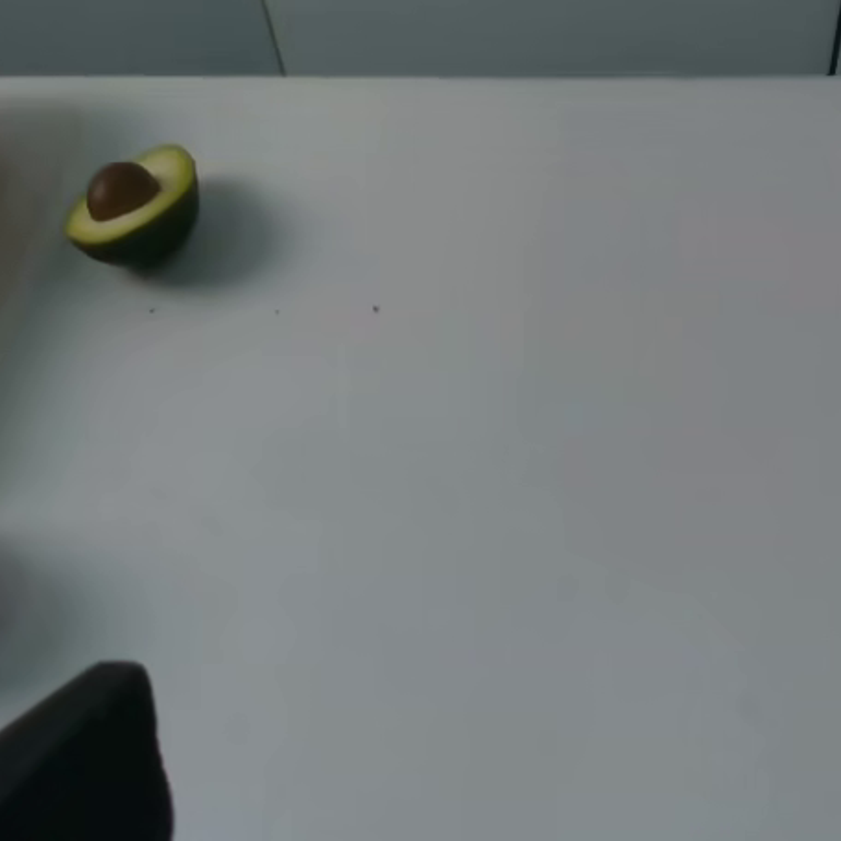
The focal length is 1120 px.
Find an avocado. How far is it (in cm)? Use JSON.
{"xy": [131, 207], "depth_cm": 54.7}
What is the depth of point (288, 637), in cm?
44.1
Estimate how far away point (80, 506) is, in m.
0.478
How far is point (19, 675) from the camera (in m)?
0.431
